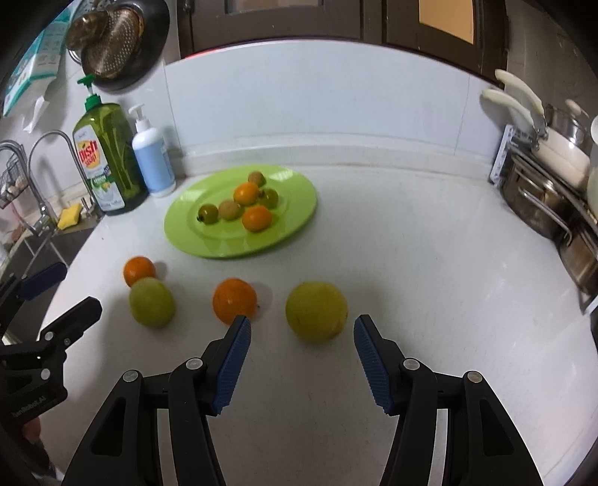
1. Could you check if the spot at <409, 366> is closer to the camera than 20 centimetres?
yes
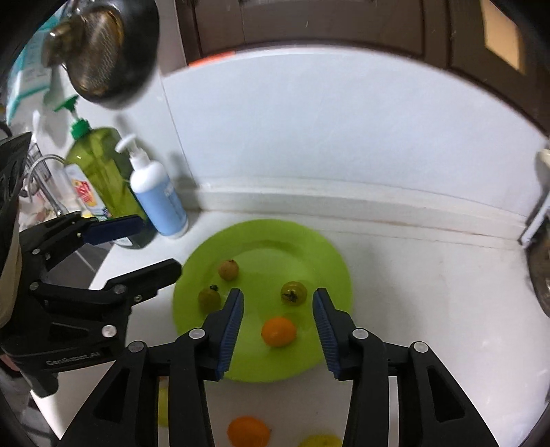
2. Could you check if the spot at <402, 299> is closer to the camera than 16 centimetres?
no
